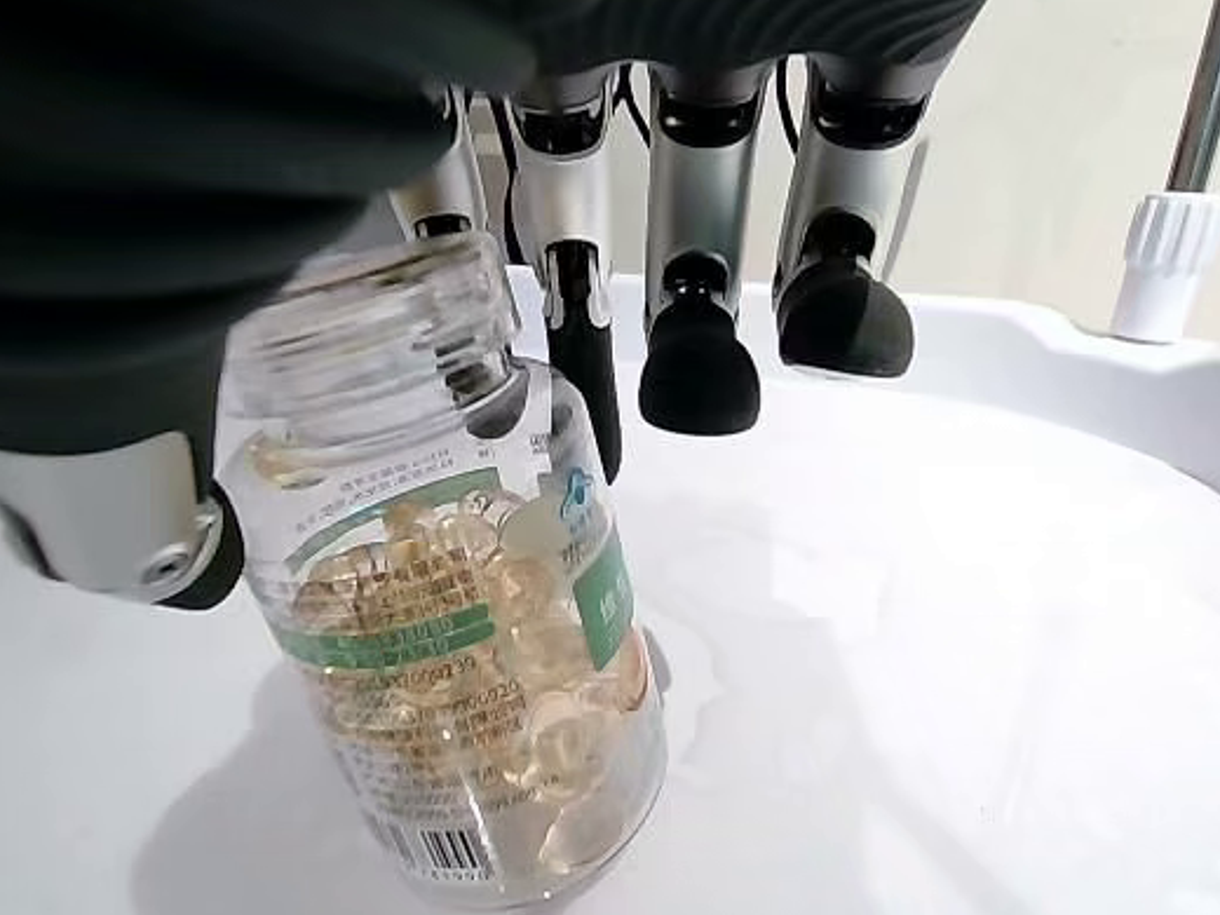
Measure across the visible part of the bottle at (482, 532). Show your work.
Actual size ~ 4.4 cm
Edge pixels: (271, 632), (606, 474)
Size in the image = sqrt((606 - 271)**2 + (632 - 474)**2) = 370 px
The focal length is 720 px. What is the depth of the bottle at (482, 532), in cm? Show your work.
Depth = focal length * actual size / size in the image = 720 * 4.4 / 370 = 8.6 cm
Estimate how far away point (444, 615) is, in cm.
8.4
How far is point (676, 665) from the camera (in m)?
0.174
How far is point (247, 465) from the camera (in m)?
0.079
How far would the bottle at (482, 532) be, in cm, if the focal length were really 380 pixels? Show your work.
Depth = focal length * actual size / size in the image = 380 * 4.4 / 370 = 4.5 cm
